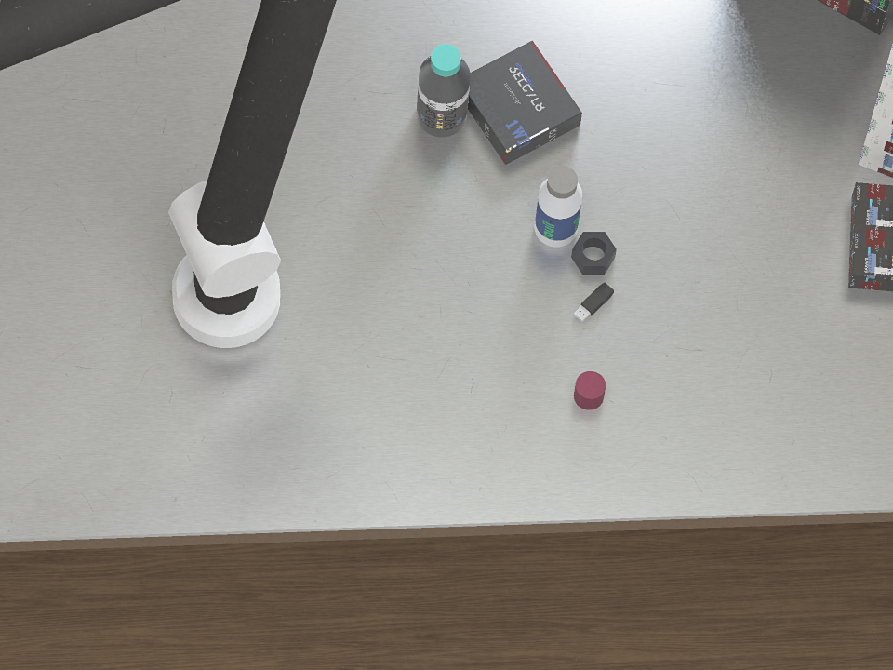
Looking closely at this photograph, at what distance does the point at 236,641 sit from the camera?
16.183 feet

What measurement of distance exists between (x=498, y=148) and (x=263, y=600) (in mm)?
978

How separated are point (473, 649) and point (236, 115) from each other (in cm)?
135.2

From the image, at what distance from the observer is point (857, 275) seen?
4.103m

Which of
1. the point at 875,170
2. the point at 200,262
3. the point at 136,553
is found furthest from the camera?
the point at 136,553

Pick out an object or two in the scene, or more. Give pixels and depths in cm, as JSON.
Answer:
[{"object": "cylinder", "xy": [590, 390], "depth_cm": 404.4}, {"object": "box", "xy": [521, 102], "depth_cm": 417.0}]

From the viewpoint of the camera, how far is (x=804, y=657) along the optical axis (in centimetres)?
495.1

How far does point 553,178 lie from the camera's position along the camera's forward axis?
4.047 meters

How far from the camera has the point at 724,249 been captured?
4.143m

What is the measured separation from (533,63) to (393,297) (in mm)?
290

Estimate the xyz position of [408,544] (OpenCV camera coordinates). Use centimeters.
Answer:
(-4.6, 25.5, 499.2)

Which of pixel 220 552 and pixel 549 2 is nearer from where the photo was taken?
pixel 549 2

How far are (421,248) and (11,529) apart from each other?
0.505 meters

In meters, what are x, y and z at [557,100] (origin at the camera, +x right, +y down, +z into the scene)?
(0.113, -0.239, 4.173)

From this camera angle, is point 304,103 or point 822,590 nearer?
point 304,103

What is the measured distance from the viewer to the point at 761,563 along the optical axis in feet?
16.399

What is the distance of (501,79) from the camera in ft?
13.715

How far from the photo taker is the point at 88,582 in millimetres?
4957
